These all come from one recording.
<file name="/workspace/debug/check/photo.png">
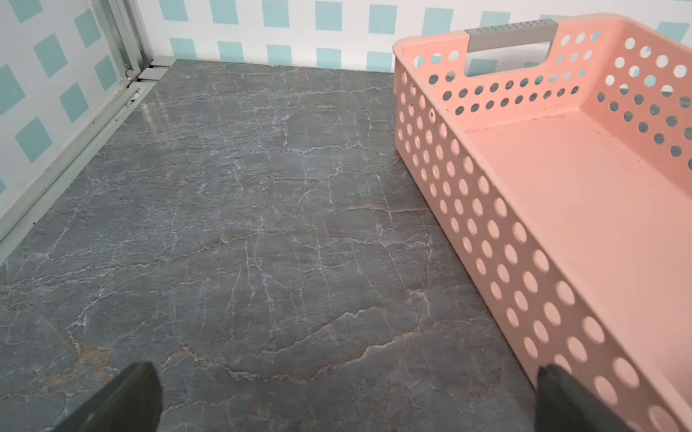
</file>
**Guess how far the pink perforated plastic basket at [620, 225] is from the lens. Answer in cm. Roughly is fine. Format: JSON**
{"answer_cm": 27}

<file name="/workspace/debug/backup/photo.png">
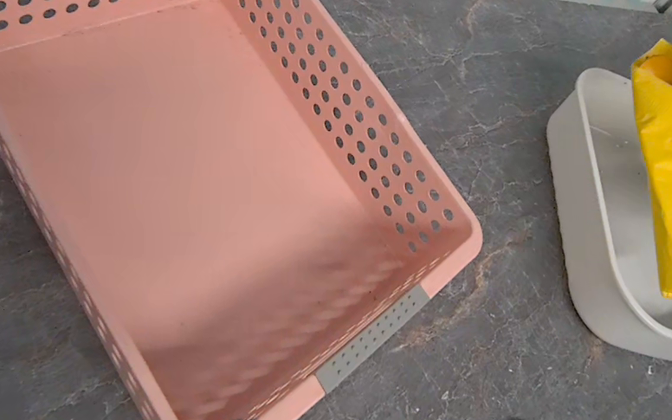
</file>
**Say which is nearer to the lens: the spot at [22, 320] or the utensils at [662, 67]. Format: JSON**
{"answer": "spot at [22, 320]"}

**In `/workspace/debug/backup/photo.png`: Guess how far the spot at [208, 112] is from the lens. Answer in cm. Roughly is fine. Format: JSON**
{"answer_cm": 42}

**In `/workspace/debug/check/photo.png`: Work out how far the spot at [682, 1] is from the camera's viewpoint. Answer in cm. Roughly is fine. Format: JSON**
{"answer_cm": 36}

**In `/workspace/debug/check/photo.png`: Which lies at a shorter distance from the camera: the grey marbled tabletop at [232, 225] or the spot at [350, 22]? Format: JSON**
{"answer": "grey marbled tabletop at [232, 225]"}

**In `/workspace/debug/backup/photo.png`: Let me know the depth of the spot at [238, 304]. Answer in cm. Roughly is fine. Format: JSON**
{"answer_cm": 38}

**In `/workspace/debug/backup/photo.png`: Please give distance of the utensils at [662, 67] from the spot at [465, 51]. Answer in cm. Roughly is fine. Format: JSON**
{"answer_cm": 18}

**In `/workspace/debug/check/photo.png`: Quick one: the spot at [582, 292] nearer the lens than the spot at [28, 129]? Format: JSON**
{"answer": true}

